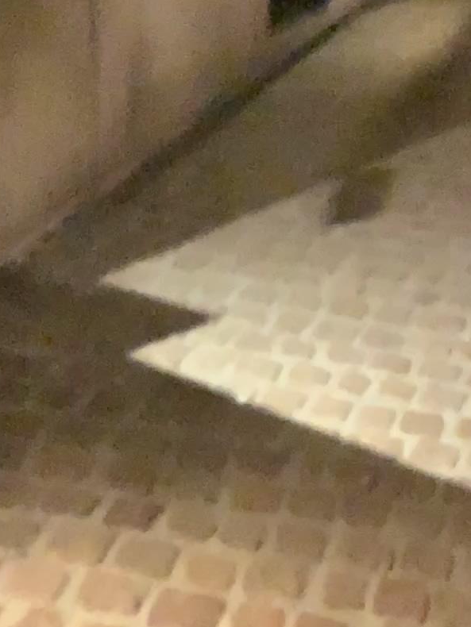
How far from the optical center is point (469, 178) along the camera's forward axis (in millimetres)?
3629

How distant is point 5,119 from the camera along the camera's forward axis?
3.05m

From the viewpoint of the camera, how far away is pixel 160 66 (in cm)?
379

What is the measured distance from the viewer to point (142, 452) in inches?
90.3

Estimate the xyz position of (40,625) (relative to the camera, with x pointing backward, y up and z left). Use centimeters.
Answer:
(-186, -46, 28)

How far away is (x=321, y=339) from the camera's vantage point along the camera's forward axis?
271 centimetres

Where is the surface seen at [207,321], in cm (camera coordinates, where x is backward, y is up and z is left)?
(-278, -2, 6)

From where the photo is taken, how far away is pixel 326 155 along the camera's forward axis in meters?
3.79

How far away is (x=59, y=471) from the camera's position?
2.23 metres

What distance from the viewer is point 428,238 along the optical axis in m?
3.23

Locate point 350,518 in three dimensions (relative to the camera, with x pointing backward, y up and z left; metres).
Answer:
(-2.13, -0.34, -0.19)

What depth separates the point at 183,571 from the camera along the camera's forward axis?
1986mm
